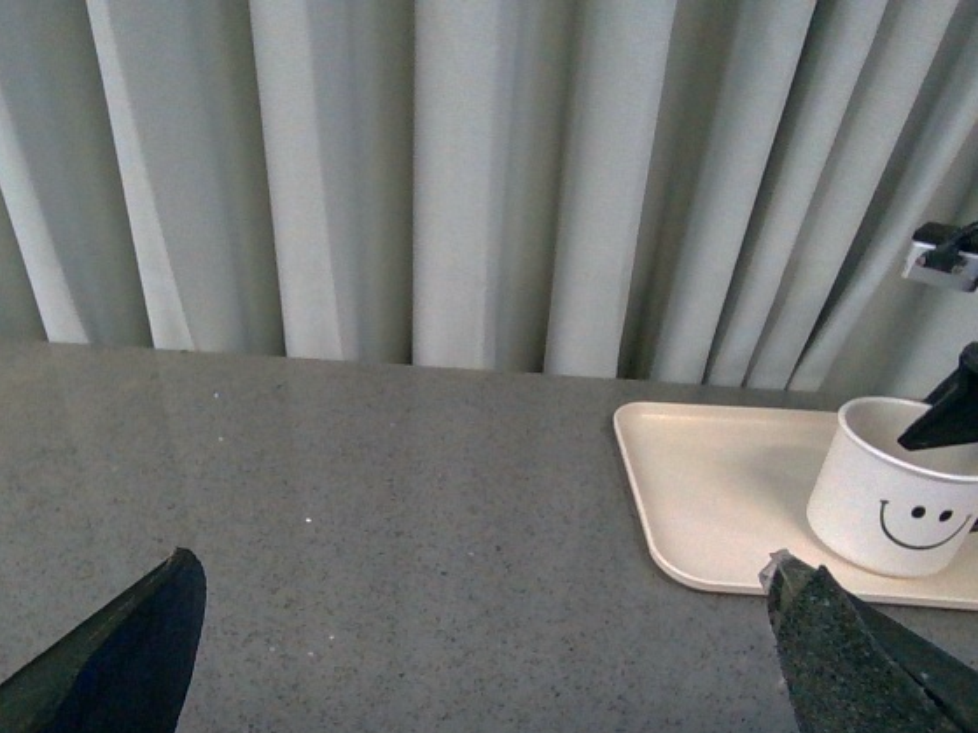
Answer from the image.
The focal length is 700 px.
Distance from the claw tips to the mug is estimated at 41 centimeters.
